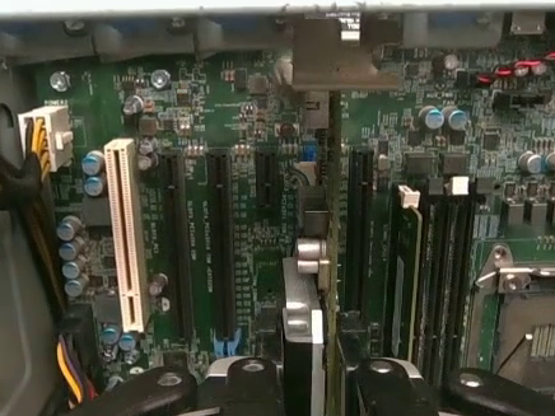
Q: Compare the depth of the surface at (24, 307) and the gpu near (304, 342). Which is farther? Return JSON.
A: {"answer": "surface at (24, 307)"}
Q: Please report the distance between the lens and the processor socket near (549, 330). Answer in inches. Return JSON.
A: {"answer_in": 9.8}
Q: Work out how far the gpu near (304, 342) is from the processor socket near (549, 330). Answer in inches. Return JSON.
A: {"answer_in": 6.8}
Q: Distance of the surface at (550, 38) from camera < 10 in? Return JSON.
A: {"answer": true}
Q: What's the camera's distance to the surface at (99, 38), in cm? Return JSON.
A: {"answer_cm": 9.7}
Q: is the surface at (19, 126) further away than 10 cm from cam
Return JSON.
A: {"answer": true}
